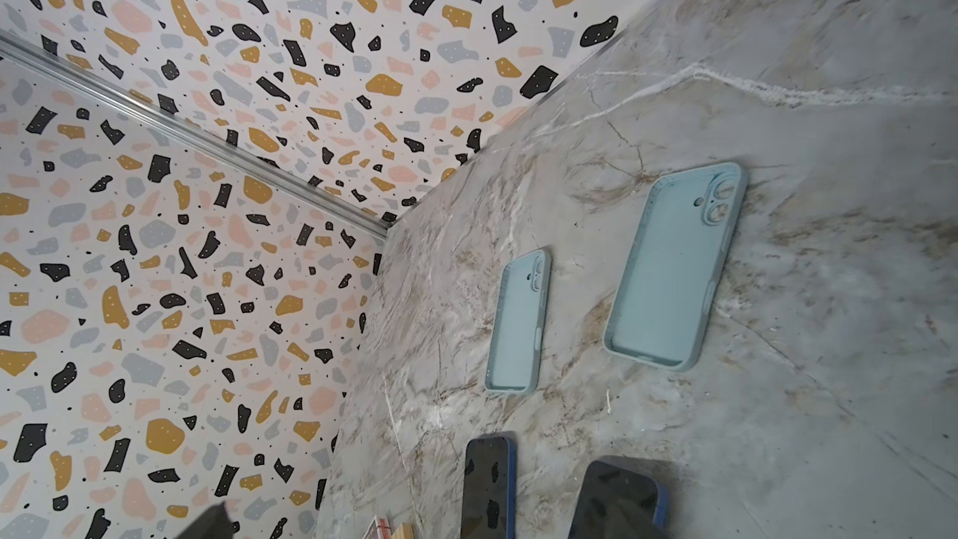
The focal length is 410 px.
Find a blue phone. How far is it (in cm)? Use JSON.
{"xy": [491, 453], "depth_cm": 41.2}
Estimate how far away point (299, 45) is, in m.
0.63
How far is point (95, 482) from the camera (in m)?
0.69
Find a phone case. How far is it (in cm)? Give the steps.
Position in the image: (656, 321)
Endpoints: (645, 362), (702, 167)
Span in pixels = sqrt((702 - 645)**2 + (362 - 167)**2) = 203 px
Physical span ~ 15.1 cm
Distance from the camera = focal length * physical span / span in pixels = 410 * 15.1 / 203 = 30.5 cm
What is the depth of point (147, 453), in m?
0.73
